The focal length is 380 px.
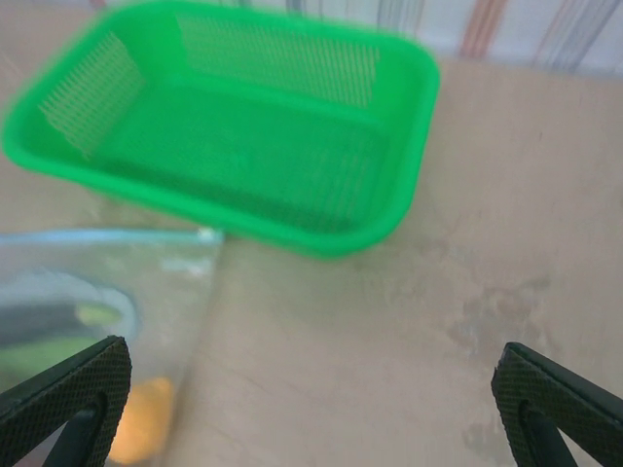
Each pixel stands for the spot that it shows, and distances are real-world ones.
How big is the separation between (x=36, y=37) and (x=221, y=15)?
1.114 feet

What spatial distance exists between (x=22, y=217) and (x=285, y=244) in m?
0.315

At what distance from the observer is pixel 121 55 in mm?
441

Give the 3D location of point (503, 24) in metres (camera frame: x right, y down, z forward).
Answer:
(0.261, -0.277, 0.511)

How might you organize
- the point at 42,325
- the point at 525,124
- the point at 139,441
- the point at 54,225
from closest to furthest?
1. the point at 139,441
2. the point at 42,325
3. the point at 54,225
4. the point at 525,124

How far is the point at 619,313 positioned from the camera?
13.42 inches

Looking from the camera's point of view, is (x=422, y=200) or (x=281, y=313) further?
(x=422, y=200)

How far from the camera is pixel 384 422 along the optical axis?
0.302 meters

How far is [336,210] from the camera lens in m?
0.400

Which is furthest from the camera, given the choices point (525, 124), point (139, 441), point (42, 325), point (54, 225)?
point (525, 124)

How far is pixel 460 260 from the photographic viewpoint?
14.60 inches

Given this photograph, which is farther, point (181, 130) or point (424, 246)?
point (181, 130)

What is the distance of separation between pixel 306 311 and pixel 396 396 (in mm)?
103

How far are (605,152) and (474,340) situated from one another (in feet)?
0.943

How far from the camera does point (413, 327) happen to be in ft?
1.113

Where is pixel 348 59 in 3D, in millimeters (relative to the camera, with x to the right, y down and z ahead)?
(43, -189, 421)

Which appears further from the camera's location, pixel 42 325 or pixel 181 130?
pixel 181 130

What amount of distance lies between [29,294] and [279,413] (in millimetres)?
263

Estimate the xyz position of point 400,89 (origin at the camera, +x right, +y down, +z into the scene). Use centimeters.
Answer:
(9.7, -15.1, 40.7)

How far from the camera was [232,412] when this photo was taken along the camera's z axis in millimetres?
308

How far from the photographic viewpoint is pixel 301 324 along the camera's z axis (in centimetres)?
34.3

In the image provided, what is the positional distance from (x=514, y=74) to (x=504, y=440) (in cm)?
44.3

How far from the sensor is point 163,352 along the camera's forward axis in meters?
0.332
